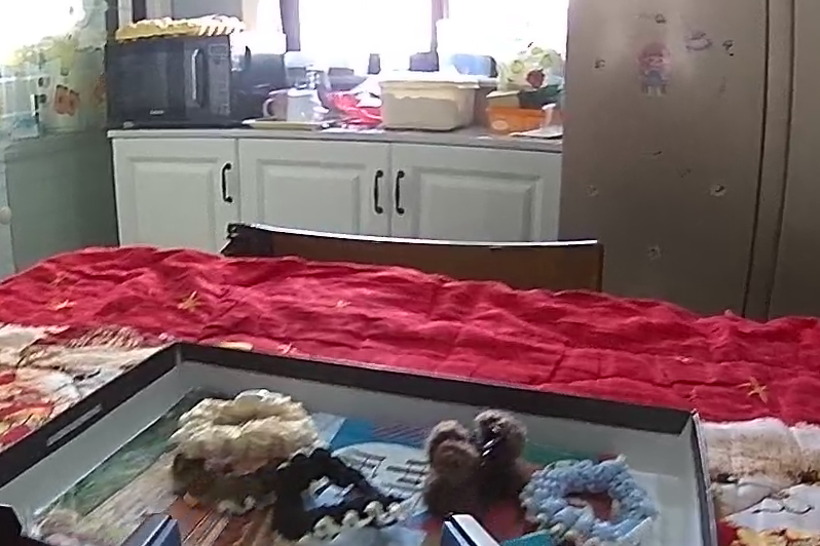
Operator: need width of the cream scrunchie at pixel (246,432)
Round it.
Robot: 0.07 m.
Operator: I'd like the distance from the camera to the light blue scrunchie at pixel (576,524). Round it.
Robot: 0.32 m.
